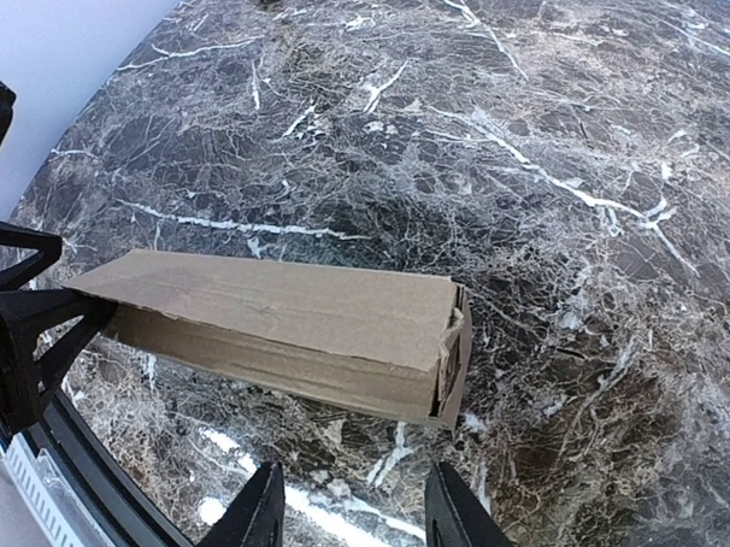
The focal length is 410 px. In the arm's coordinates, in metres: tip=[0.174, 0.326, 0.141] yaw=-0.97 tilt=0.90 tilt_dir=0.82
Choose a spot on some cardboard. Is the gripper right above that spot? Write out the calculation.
Cardboard: at (370, 342)
Spot straight below the gripper: (420, 461)
Error right in the picture ≈ -0.003 m
Error up in the picture ≈ 0.045 m
Picture right, in the arm's axes = (cos(yaw), sin(yaw)) = (cos(-0.97), sin(-0.97)) = (0.565, -0.825)
Picture up, in the arm's axes = (-sin(yaw), cos(yaw)) = (0.825, 0.565)
Move = error right × picture right + error up × picture up = -0.003 × (0.565, -0.825) + 0.045 × (0.825, 0.565) = (0.035, 0.028) m
Target = tip + move = (0.174, 0.326) + (0.035, 0.028) = (0.209, 0.354) m
Distance to move = √(0.035² + 0.028²) = 0.045 m
Lined up (within 0.02 m)? 0.045 ≥ 0.02, so no
